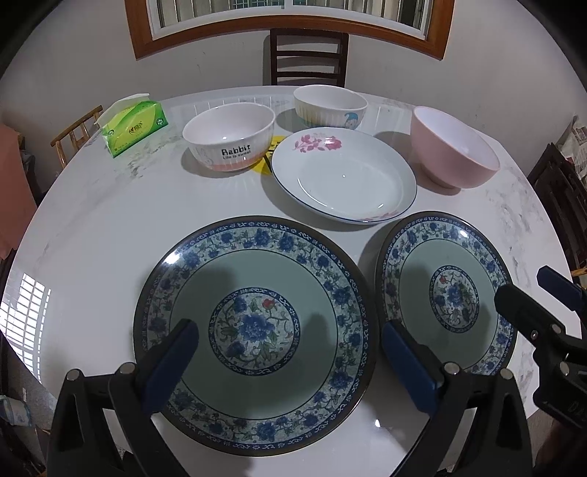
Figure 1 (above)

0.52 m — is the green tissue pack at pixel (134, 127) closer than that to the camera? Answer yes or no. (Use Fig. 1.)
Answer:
yes
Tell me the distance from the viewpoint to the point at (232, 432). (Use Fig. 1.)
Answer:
Roughly 0.121 m.
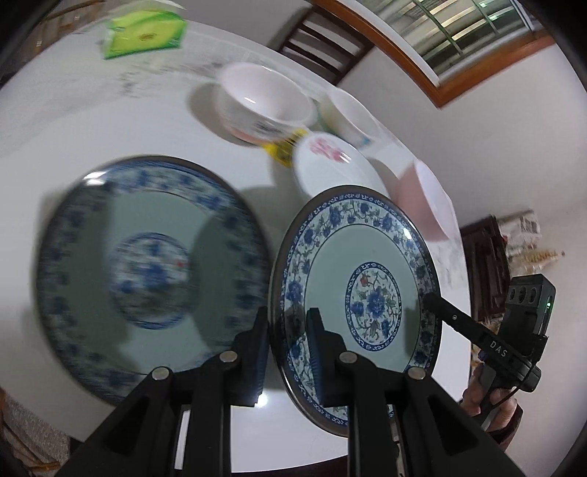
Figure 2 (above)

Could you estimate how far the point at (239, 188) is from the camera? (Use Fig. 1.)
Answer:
The point at (239, 188) sits about 0.257 m away.
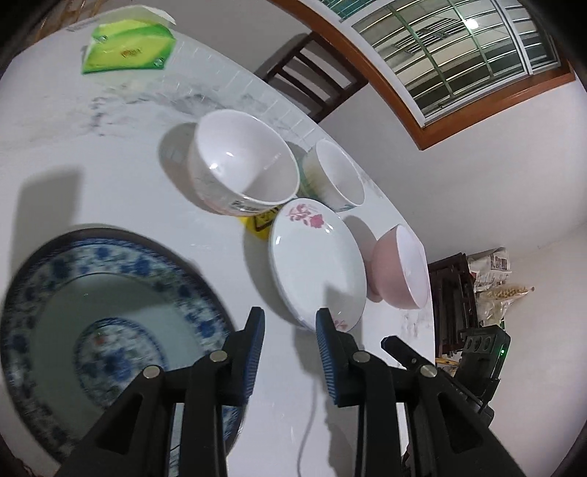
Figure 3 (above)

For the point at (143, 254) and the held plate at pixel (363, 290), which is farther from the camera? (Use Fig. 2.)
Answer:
The held plate at pixel (363, 290), it's more distant.
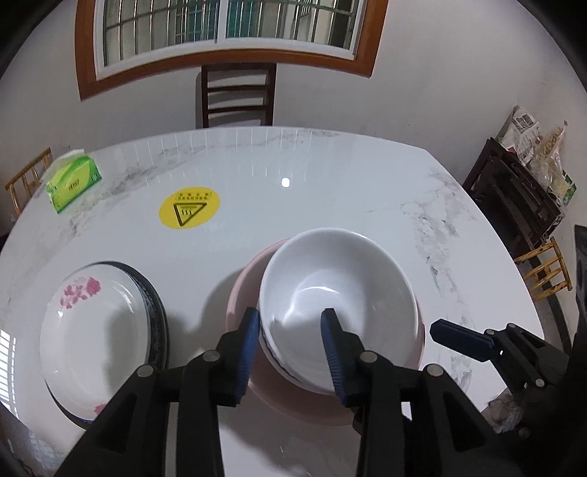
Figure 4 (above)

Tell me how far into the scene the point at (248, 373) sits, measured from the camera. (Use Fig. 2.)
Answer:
Around 0.072 m.
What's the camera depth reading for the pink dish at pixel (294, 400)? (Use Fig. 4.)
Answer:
0.116 m.
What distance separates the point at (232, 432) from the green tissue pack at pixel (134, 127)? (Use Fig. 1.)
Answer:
About 0.493 m, straight-line.
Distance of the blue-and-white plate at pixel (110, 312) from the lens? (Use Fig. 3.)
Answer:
Approximately 0.118 m.
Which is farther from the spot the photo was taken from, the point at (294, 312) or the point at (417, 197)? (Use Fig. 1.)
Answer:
The point at (417, 197) is the farther one.
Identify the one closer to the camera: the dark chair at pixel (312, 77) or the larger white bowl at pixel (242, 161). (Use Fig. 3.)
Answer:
Closer: the larger white bowl
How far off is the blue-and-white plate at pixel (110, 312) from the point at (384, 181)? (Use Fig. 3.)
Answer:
I get 1.438 m.
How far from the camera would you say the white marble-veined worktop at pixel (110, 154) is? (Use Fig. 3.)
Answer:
It's roughly 0.152 m from the lens.
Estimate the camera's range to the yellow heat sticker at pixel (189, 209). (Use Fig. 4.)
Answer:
Close to 0.314 m.
